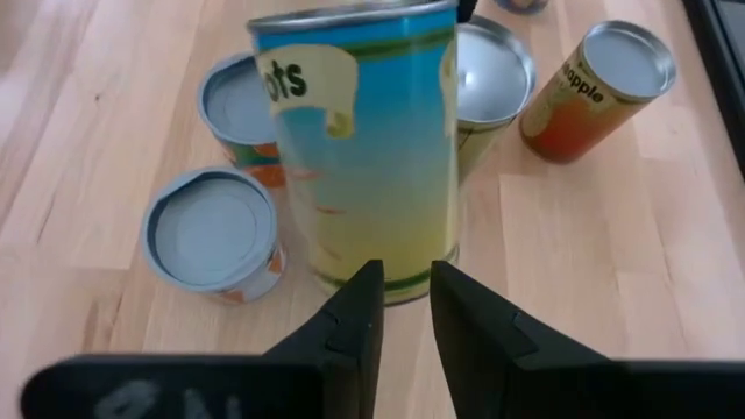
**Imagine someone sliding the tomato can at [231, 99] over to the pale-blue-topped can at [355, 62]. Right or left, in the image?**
Right.

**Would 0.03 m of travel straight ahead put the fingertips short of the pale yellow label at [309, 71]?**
No.

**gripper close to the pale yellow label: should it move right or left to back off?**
Right.

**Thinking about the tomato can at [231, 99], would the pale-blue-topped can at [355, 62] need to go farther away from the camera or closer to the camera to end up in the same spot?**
Farther.

